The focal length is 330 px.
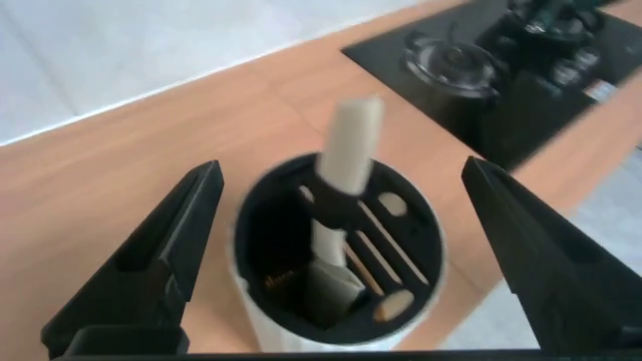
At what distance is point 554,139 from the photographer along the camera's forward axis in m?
0.559

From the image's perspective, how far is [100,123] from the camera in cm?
55.7

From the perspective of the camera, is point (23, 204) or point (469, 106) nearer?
point (23, 204)

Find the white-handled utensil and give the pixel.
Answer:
(350, 140)

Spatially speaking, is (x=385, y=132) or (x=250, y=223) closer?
(x=250, y=223)

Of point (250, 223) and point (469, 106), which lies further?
point (469, 106)

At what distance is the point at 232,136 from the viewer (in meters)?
0.555

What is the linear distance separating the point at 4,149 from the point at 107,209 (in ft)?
0.747

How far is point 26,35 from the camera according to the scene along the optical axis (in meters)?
0.456

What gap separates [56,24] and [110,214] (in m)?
0.292

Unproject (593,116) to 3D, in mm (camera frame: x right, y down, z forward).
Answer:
(503, -125, 584)

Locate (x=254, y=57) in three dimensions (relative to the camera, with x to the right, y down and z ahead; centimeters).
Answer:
(-14.4, -28.3, 72.0)

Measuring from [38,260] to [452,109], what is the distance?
2.270 feet

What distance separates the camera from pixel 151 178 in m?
0.491

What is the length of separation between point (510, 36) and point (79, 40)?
883 millimetres

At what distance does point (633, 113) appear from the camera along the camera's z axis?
1.949 feet

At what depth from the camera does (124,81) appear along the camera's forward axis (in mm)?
586

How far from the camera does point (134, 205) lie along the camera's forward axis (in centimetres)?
46.0
